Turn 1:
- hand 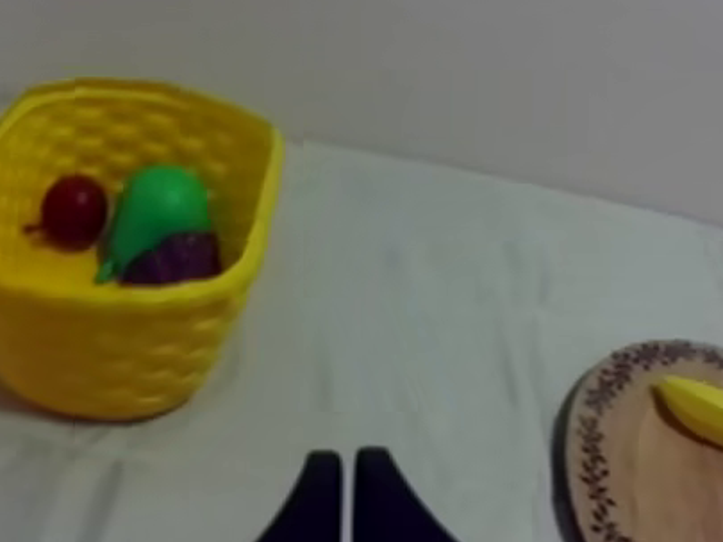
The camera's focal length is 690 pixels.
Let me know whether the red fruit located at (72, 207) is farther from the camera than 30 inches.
no

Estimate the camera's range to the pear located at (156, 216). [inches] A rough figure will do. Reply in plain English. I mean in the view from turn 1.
It's roughly 17 inches from the lens.

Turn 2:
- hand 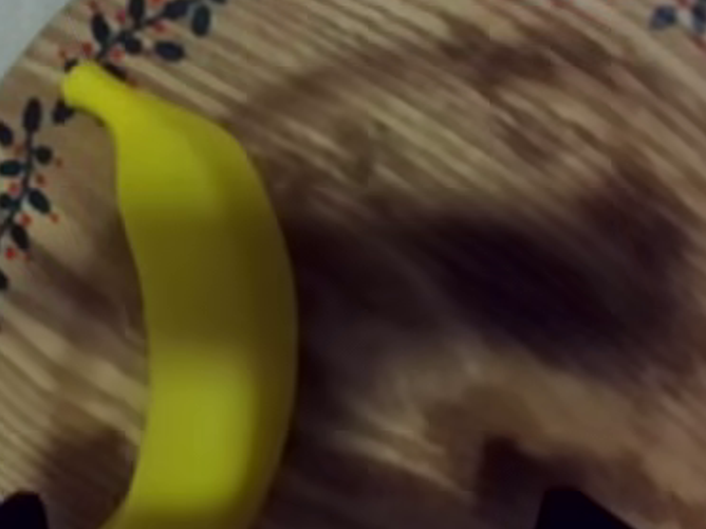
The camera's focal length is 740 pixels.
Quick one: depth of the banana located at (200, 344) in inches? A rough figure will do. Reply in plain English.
7 inches from the camera.

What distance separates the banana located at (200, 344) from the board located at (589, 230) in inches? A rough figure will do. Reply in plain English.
They're about 4 inches apart.

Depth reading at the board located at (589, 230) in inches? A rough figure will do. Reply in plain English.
I'd say 7 inches.

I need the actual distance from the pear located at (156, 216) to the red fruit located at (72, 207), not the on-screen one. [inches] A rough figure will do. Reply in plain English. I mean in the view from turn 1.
3 inches

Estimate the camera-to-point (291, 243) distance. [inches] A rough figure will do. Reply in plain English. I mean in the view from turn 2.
I'd say 7 inches.

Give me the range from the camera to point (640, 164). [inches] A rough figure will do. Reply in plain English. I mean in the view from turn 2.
I'd say 7 inches.

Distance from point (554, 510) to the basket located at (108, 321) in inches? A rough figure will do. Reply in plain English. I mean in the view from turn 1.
Around 10 inches, point to point.

